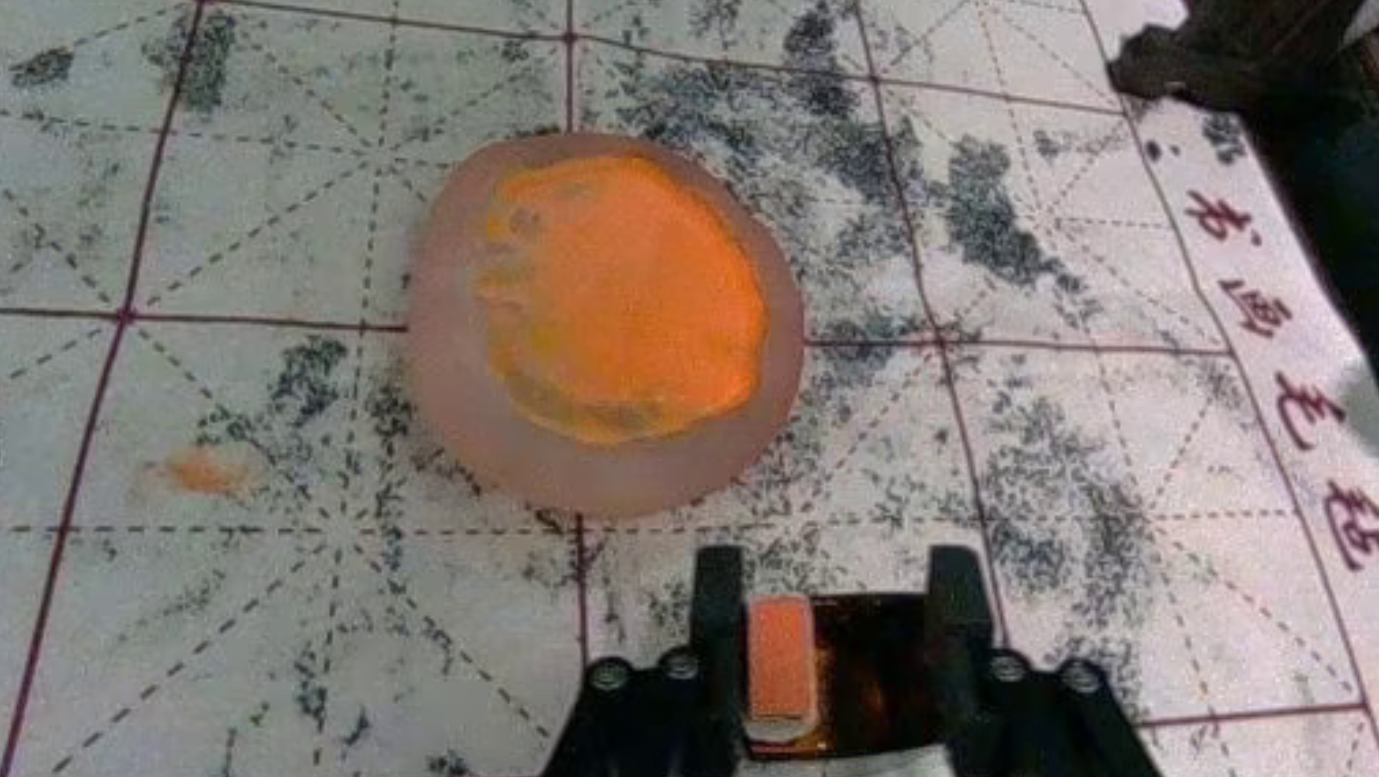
the small orange-ended block located at (786, 663) camera range (centimetres): 14
